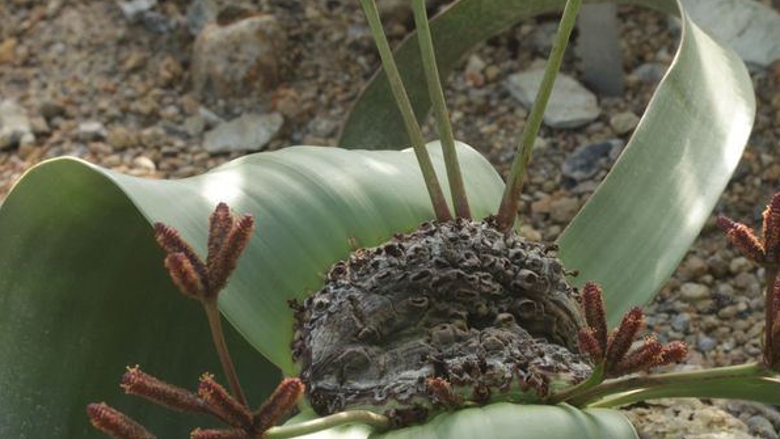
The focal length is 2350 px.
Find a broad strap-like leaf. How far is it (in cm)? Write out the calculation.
Pixel: (654, 151)
Opposite edges: (446, 9), (715, 203)
Span in the image = √((715 - 446)² + (203 - 9)²) = 332 px
Real span ≈ 21.5 cm
Depth = focal length · real span / span in the image = 2350 · 21.5 / 332 = 152.2 cm
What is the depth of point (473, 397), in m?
1.328
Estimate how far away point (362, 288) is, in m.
1.393
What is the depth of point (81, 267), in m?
1.437
